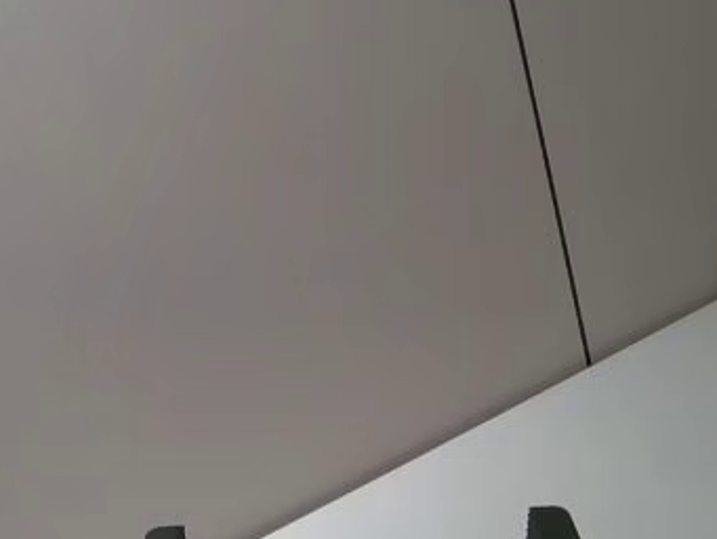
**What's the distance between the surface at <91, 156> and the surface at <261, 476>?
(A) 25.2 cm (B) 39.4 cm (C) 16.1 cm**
A

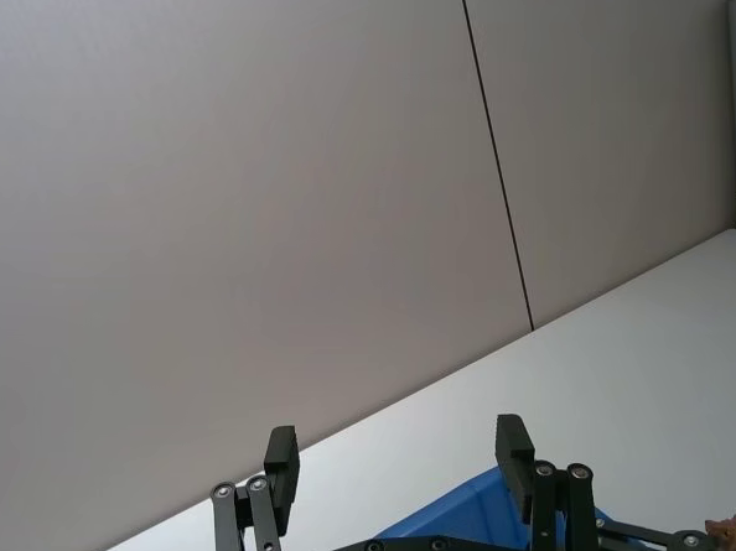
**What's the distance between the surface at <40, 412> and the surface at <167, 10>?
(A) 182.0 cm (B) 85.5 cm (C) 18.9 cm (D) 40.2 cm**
D

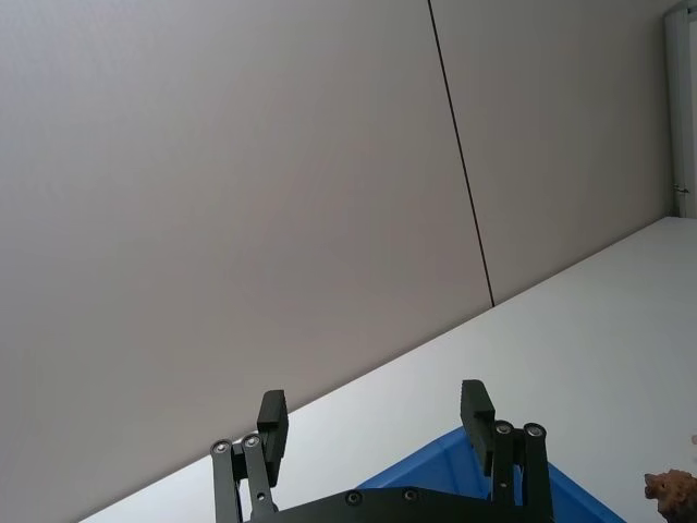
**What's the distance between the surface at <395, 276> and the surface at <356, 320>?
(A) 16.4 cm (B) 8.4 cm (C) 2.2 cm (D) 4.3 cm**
B

